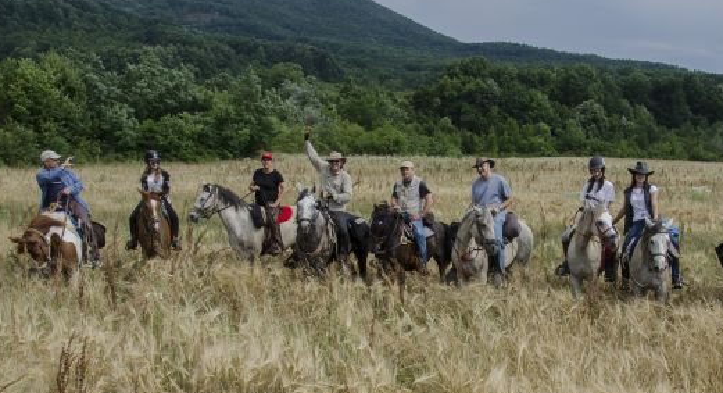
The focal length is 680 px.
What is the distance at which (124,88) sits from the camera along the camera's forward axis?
49.6m

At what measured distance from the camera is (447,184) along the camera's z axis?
31509 mm

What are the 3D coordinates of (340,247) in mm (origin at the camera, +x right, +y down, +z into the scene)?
(-343, 858, 11450)

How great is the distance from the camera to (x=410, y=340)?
5351 mm

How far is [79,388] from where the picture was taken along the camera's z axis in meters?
4.16

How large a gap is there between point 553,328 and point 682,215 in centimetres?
1555

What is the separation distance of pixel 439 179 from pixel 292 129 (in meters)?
27.1

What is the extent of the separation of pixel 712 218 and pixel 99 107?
4101cm

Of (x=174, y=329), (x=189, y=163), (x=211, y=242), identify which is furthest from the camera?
(x=189, y=163)

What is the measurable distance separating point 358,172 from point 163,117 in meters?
19.0

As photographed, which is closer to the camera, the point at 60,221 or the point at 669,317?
the point at 669,317

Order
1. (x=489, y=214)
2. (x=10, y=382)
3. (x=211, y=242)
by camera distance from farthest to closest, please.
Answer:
(x=211, y=242), (x=489, y=214), (x=10, y=382)

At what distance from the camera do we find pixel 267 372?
14.8 ft

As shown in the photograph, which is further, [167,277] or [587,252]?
[587,252]

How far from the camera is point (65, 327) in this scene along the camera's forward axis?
18.1 ft

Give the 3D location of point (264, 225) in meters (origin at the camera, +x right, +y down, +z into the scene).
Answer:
(-1.67, 0.51, 11.96)

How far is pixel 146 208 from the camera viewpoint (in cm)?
1125

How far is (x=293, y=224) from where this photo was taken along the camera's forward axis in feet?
41.0

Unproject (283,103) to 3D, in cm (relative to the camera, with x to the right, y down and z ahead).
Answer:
(-770, -926, 6877)

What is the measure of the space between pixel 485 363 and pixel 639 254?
5666mm

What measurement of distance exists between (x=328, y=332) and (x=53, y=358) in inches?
84.4

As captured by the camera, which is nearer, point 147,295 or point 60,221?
point 147,295

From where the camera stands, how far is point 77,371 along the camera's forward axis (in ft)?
14.0
